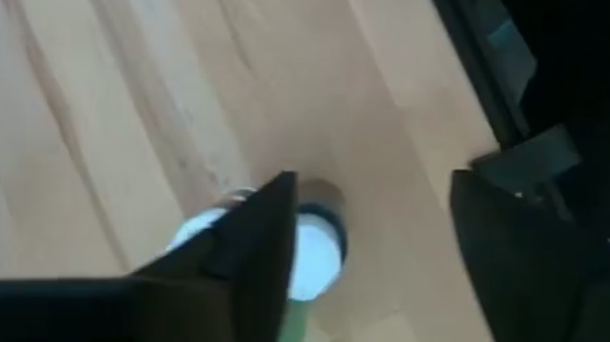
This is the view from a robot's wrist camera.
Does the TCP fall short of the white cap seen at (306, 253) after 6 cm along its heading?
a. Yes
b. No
b
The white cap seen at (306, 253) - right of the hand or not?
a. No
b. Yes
a
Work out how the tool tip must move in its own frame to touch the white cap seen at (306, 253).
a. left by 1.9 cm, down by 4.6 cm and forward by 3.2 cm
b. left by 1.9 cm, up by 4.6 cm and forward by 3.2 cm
a
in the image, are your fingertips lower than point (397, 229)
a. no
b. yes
a
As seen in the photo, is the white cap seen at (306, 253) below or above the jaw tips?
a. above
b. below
b
